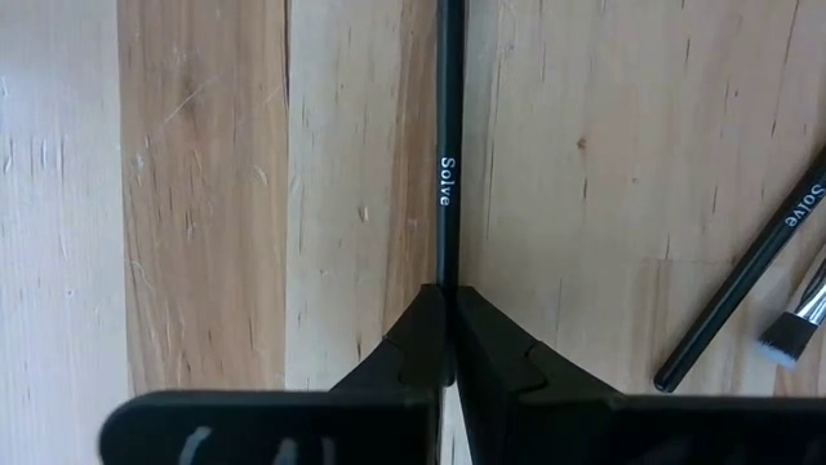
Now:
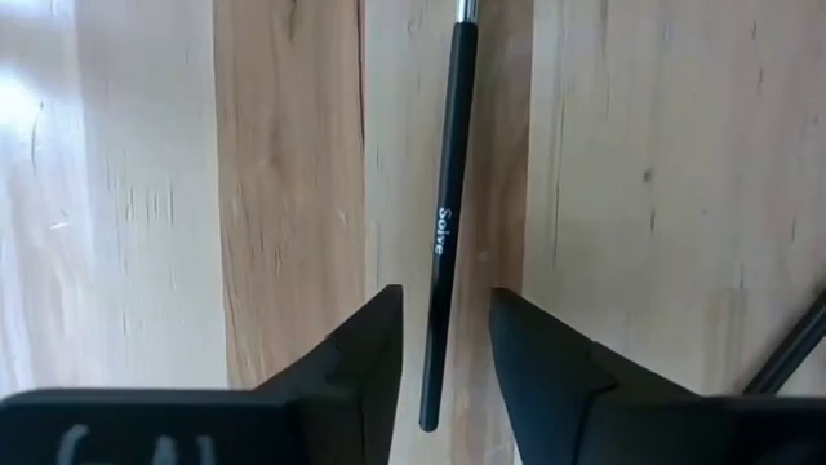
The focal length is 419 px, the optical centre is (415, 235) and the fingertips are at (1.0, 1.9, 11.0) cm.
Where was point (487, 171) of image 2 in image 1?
[421, 128]
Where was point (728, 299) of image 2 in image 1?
[655, 269]
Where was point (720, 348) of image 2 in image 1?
[646, 319]
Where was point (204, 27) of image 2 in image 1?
out of view
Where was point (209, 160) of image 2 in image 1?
[110, 106]
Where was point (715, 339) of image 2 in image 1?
[642, 309]
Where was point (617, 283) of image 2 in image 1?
[551, 255]
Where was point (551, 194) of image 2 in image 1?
[486, 162]
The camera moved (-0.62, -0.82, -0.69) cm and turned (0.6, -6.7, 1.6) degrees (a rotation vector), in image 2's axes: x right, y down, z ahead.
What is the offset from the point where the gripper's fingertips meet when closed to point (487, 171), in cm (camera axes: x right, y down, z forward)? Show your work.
Same point in image 1: (421, 128)
Lens distortion: small
Without the rotation = (421, 128) rotated by (-0.6, 6.7, -1.6) degrees = (467, 131)
Shift in y = 131 - 171 = -40 px
Pixels from centre = 131 - 235 = -104 px
Depth = (focal length · move down - pixels from centre · move ahead) / shift = (419 · (-0.82) - (-104) · (-0.69)) / (-40) = (-343.58 - 71.76) / (-40) = -415.34 / (-40) = 10.4 cm
Right of the camera = (x - centre x) · depth / focal length = (487 - 415) · 10.4 / 419 = 1.8 cm
Down from the camera = (y - centre y) · depth / focal length = (171 - 235) · 10.4 / 419 = -1.6 cm
Offset = (right, down, depth) - fingertips = (1.8, -1.6, 10.4) - (1.0, 1.9, 11.0) = (0.8, -3.5, -0.6) cm
Between the fingers? no
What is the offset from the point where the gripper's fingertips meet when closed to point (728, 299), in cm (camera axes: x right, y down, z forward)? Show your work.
Same point in image 1: (655, 269)
Lens distortion: small
Without the rotation = (655, 269) rotated by (-0.6, 6.7, -1.6) degrees = (726, 268)
Shift in y = 268 - 299 = -31 px
Pixels from centre = 268 - 235 = 33 px
Depth = (focal length · move down - pixels from centre · move ahead) / shift = (419 · (-0.82) - 33 · (-0.69)) / (-31) = (-343.58 - (-22.77)) / (-31) = -320.81 / (-31) = 10.3 cm
Right of the camera = (x - centre x) · depth / focal length = (728 - 415) · 10.3 / 419 = 7.7 cm
Down from the camera = (y - centre y) · depth / focal length = (299 - 235) · 10.3 / 419 = 1.6 cm
Offset = (right, down, depth) - fingertips = (7.7, 1.6, 10.3) - (1.0, 1.9, 11.0) = (6.7, -0.3, -0.7) cm
Between the fingers? no
